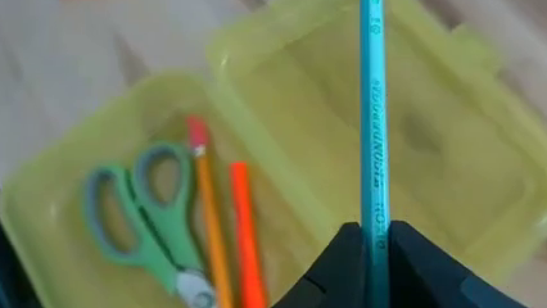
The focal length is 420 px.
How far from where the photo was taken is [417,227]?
0.243 m

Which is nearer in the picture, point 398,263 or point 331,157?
point 398,263

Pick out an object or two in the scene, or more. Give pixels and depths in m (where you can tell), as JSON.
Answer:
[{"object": "red marker", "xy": [248, 241], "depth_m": 0.256}, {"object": "teal pencil", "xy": [370, 80]}, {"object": "orange pencil", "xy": [211, 239], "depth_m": 0.262}, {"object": "opened translucent yellow-green case", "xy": [432, 144], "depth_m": 0.257}]

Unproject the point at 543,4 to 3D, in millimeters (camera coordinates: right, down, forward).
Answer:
(189, -106, 271)

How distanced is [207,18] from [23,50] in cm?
14.8

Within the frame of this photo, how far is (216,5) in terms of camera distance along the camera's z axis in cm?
33.1

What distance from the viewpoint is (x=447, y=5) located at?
28.7 centimetres

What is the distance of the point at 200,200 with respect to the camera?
27.9 centimetres

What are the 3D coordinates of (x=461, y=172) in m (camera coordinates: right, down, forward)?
(0.118, 0.011, 0.247)

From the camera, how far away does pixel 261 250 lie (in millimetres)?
261

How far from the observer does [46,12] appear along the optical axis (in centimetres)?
36.7

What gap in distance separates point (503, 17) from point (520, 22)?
12 mm

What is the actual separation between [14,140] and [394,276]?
1.077ft

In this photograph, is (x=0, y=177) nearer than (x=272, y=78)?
No

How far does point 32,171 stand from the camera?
0.938ft

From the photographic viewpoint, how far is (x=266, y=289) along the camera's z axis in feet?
0.828

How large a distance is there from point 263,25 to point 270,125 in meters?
0.071

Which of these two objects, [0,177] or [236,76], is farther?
[0,177]
